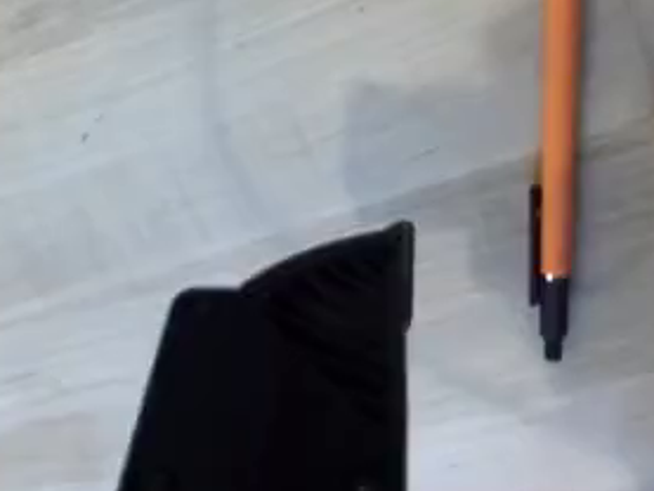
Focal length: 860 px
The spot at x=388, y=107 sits 0.300 m from the camera.
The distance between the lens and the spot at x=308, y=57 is 0.302 m.
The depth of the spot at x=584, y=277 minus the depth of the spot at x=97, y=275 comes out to -0.048 m.
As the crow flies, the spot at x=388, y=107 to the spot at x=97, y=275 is 0.135 m.
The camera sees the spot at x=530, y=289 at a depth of 0.305 m.
